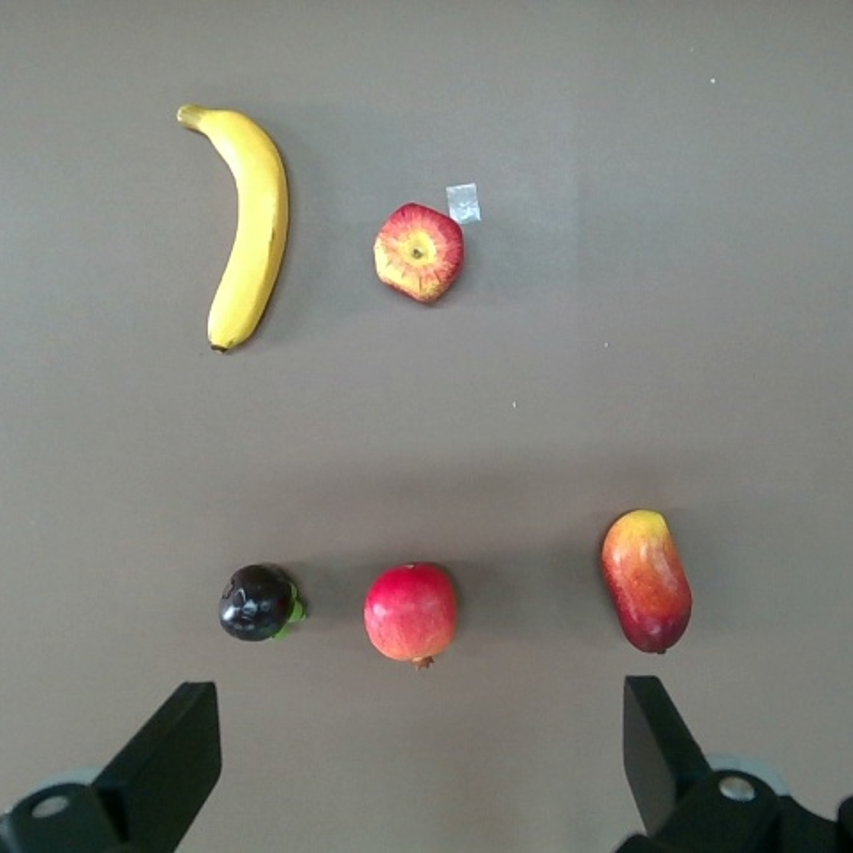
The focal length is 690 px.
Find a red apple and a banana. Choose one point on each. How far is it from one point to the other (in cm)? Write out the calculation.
Red apple: at (418, 247), depth ~ 51.5 cm
Banana: at (253, 159), depth ~ 52.0 cm
Difference in the image plane ~ 14.4 cm
Depth difference = 52.0 - 51.5 = 0.5 cm
Straight-line distance = sqrt(difference in the image plane**2 + depth difference**2) = sqrt(14.4**2 + 0.5**2) = 14.4 cm
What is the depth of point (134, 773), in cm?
11.4
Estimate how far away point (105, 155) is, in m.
0.552
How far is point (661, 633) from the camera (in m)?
0.533
